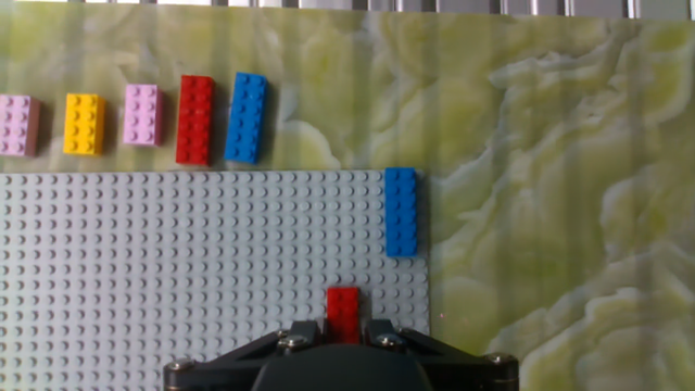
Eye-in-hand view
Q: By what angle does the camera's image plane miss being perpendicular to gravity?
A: approx. 4°
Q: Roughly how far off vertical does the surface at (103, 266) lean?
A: approx. 87°
